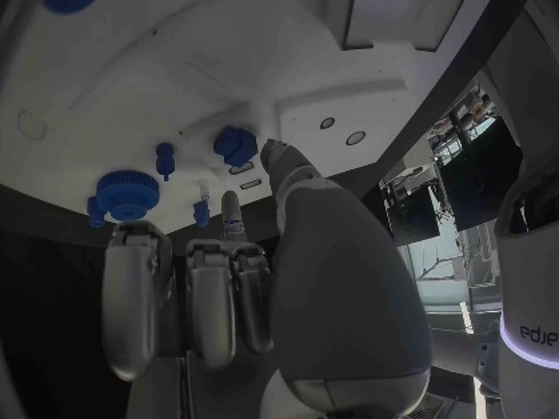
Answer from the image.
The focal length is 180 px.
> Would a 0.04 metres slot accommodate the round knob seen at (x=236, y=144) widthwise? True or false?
True
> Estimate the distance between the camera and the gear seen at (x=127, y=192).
0.119 metres
